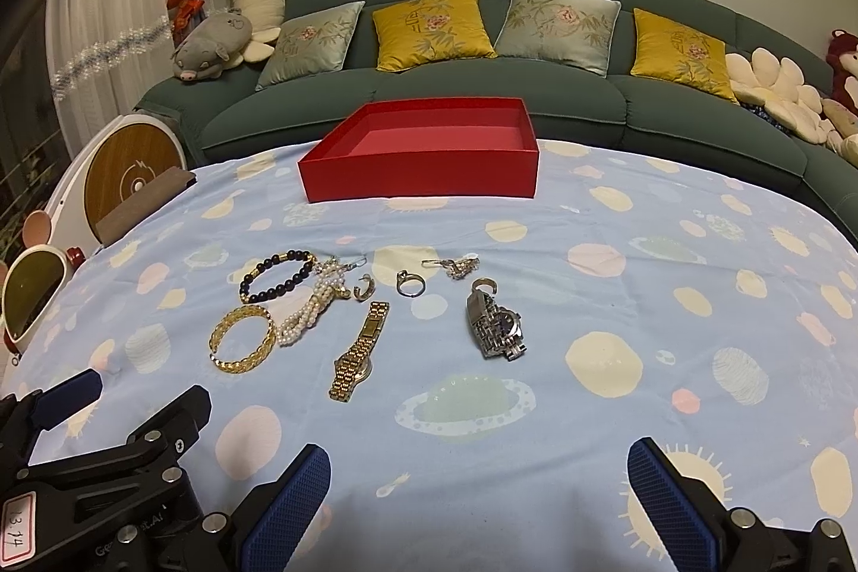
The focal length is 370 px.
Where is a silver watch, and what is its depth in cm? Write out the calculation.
Location: (497, 324)
Edges: (470, 329), (515, 312)
Apparent size = √((515 − 470)² + (329 − 312)²) = 48 px
Actual size ≈ 2.9 cm
Distance = focal length × actual size ÷ apparent size = 370 × 2.9 ÷ 48 = 22.4 cm
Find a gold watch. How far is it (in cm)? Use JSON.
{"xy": [360, 349], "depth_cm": 21.6}
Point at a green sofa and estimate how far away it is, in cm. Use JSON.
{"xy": [684, 98], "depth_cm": 79.6}
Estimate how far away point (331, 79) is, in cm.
92.9
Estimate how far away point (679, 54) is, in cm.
86.4
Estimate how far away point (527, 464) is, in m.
0.170
